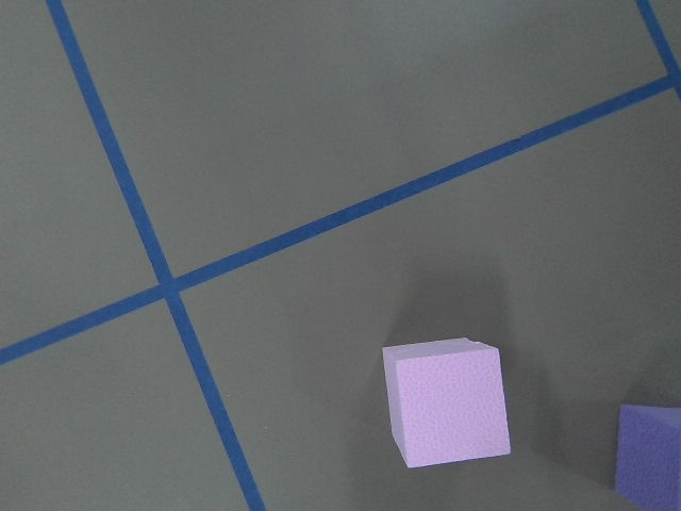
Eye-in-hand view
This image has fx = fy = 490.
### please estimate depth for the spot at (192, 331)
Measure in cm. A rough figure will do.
About 34 cm from the camera.

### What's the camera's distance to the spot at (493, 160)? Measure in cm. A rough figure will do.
I'd say 36 cm.

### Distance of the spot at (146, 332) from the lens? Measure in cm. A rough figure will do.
Somewhere near 33 cm.

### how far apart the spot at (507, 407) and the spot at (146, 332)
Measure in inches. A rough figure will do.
Straight line: 10 in.

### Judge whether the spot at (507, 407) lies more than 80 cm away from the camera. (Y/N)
N

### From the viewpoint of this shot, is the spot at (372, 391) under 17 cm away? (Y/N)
N

